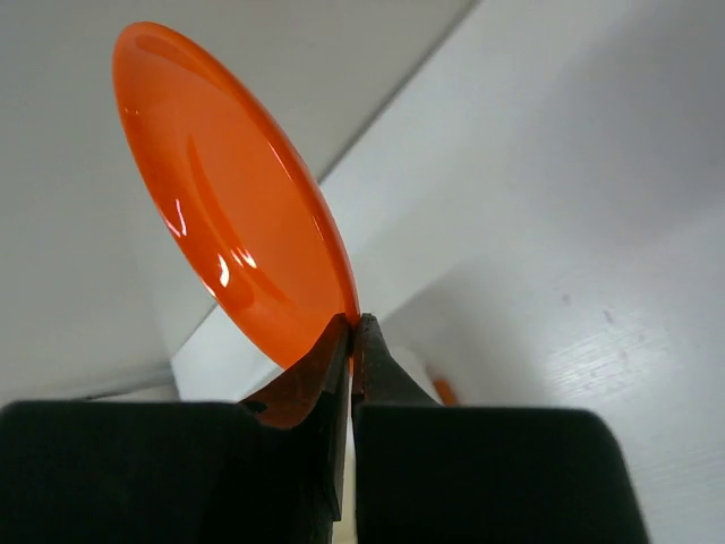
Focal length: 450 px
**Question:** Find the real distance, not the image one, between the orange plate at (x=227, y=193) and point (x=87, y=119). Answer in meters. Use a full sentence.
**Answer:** Measured point to point, the orange plate at (x=227, y=193) and point (x=87, y=119) are 0.277 meters apart.

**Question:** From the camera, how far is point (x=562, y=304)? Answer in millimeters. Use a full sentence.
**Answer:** The camera is separated from point (x=562, y=304) by 402 millimeters.

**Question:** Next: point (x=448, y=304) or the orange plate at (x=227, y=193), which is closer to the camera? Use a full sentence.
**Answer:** Point (x=448, y=304) and the orange plate at (x=227, y=193) differ in depth, and the closer of them is the orange plate at (x=227, y=193).

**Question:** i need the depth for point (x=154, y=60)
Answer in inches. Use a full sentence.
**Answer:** The camera sees point (x=154, y=60) at a depth of 6.6 inches.

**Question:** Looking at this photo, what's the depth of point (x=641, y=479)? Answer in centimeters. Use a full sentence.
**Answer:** Relative to the camera, point (x=641, y=479) sits at a depth of 35.7 centimeters.

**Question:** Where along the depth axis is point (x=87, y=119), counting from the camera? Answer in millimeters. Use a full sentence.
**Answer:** The range from the camera to point (x=87, y=119) is 381 millimeters.

